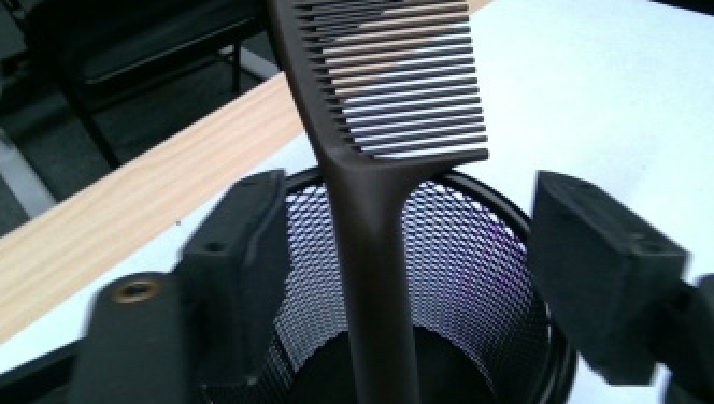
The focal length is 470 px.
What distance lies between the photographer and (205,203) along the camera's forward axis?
0.961 feet

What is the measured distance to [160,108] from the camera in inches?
56.19

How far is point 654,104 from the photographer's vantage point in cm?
29.8

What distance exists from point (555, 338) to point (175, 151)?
30.8 centimetres

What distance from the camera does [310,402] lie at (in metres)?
0.178

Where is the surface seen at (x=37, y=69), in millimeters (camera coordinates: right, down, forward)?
(-1055, -438, 1576)

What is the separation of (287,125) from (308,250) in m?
0.206

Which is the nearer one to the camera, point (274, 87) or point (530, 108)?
point (530, 108)

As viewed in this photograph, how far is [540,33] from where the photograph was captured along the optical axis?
370 mm

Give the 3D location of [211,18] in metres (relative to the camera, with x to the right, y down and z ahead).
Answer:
(-0.284, -0.362, 0.928)

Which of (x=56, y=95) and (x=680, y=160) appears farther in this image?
(x=56, y=95)

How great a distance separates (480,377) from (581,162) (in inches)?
5.95

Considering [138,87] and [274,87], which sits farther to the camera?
[138,87]

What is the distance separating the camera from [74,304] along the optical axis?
0.229m

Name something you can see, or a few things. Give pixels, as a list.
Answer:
- dark comb (386, 78)
- black mesh cup (482, 304)

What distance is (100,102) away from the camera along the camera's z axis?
866 millimetres

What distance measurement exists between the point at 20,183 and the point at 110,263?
1.183m

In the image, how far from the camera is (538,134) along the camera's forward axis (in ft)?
0.938
